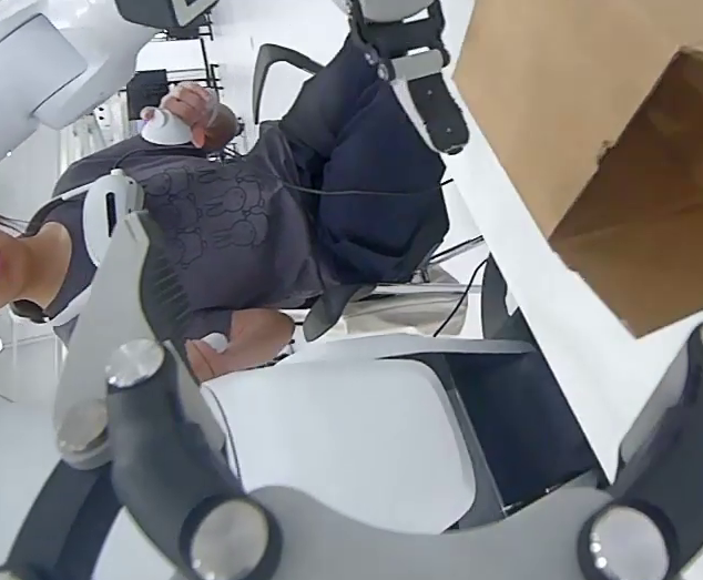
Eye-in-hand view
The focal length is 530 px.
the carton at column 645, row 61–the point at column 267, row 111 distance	115.3 cm
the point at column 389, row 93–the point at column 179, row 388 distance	70.7 cm
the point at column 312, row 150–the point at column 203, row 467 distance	86.1 cm
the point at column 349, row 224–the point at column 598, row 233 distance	68.1 cm
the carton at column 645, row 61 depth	10.2 cm
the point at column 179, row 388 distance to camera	8.5 cm
